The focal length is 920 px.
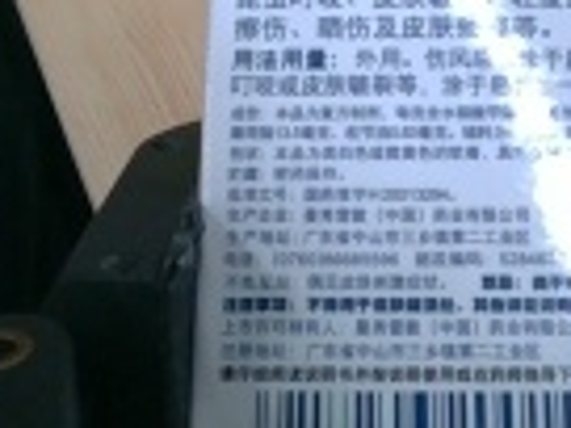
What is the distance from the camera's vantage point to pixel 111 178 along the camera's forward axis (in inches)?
8.66

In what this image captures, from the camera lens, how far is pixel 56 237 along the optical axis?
0.966ft

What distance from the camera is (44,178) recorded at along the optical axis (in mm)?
294

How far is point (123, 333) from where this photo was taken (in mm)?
77

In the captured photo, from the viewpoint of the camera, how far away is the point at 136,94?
8.82 inches

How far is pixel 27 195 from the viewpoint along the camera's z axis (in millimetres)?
291
